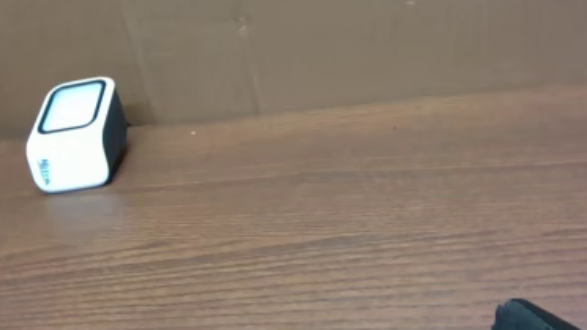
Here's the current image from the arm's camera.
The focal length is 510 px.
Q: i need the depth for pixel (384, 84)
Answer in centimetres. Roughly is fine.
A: 62
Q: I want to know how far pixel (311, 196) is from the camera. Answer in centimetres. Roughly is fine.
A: 47
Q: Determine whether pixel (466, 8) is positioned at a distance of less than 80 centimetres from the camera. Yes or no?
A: Yes.
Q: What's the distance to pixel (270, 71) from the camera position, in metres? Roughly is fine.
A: 0.63
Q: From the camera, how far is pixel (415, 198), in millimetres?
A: 447
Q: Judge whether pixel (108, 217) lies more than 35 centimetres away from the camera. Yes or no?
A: Yes.
